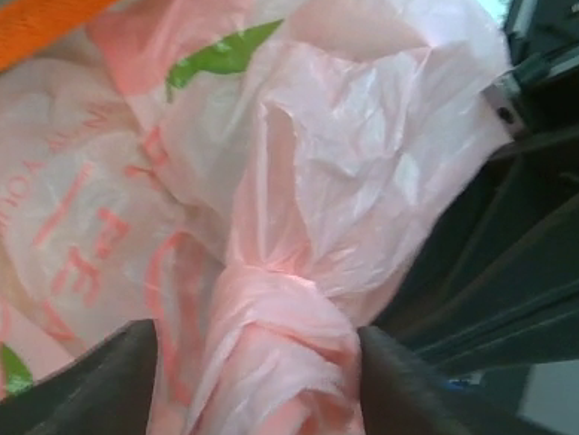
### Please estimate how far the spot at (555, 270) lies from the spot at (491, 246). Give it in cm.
The distance is about 2.8 cm.

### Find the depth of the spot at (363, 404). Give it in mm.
Maybe 133 mm.

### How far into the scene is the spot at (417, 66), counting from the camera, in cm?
I'd estimate 16.1 cm.

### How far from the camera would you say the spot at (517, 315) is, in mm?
Maybe 136 mm.

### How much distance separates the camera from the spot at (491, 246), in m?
It's roughly 0.155 m from the lens.

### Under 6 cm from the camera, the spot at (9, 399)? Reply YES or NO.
NO

